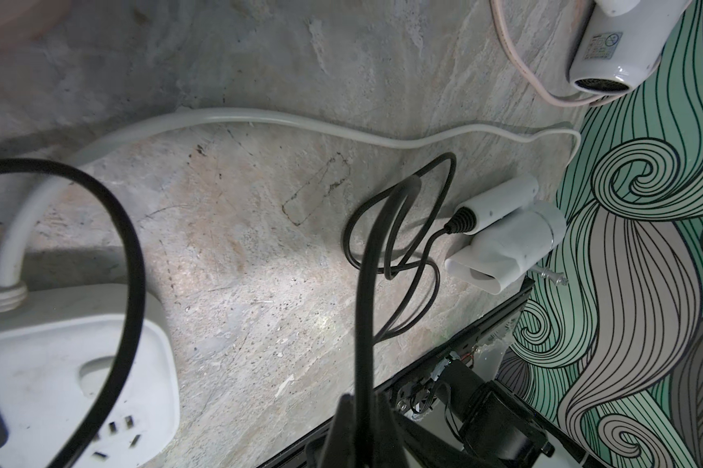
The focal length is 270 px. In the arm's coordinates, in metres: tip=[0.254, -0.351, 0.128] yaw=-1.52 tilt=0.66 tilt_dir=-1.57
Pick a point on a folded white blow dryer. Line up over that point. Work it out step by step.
Folded white blow dryer: at (511, 236)
Spot straight below the gripper: (251, 261)
Offset right in the picture ~ 0.261 m
Offset up in the picture ~ -0.045 m, ignoring height (the point only appears above the landing spot because of the viewpoint)
Picture right, in the arm's axes = (cos(yaw), sin(yaw)) = (cos(-1.52), sin(-1.52)) = (0.051, -0.999)
Picture up, in the arm's axes = (-sin(yaw), cos(yaw)) = (0.999, 0.051)
Move = offset right * picture right + offset up * picture up = 0.261 * (0.051, -0.999) + (-0.045) * (0.999, 0.051) = (-0.032, -0.263) m
Target = tip + move = (0.254, -0.351) + (-0.032, -0.263) = (0.222, -0.614) m
Length of the move = sqrt((-0.032)**2 + (-0.263)**2) = 0.265 m
Already lined up (within 0.02 m)? 0.265 >= 0.02, so no
